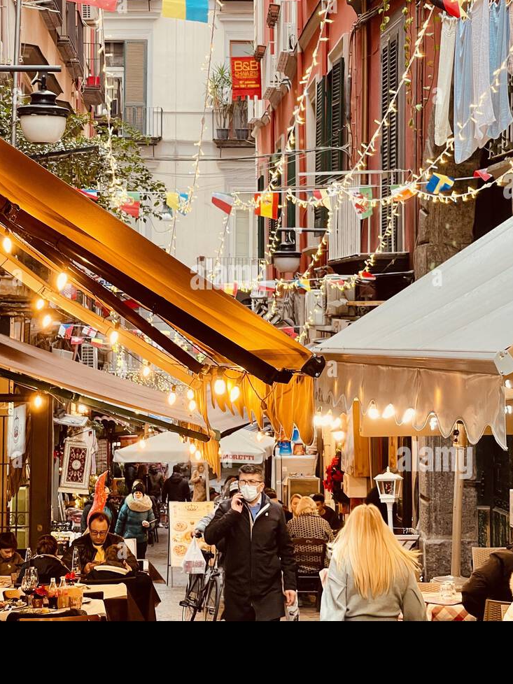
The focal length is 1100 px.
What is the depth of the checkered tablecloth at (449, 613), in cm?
854.7
